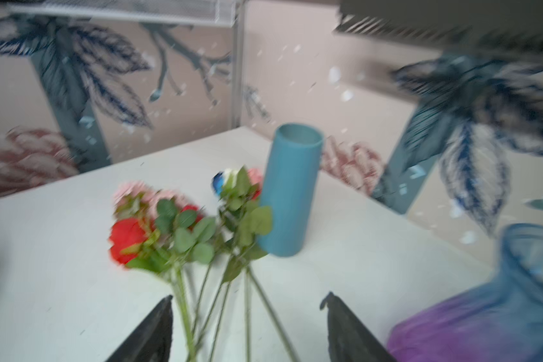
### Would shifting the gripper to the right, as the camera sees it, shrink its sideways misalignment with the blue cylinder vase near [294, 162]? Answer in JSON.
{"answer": "yes"}

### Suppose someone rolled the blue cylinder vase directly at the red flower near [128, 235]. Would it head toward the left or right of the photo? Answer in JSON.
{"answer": "left"}

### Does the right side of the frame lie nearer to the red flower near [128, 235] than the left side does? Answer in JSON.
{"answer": "no"}

